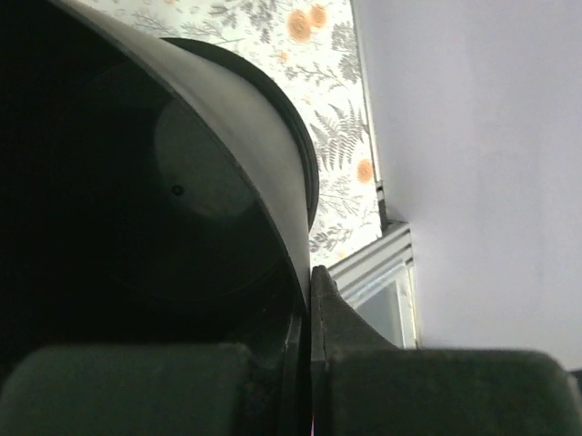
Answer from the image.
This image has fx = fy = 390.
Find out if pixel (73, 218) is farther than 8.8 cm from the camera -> Yes.
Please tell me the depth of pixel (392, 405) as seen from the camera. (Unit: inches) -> Around 1.2 in.
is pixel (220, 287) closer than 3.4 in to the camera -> No.
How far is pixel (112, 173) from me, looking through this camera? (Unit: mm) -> Around 212 mm.
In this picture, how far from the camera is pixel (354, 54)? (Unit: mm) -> Around 599 mm.
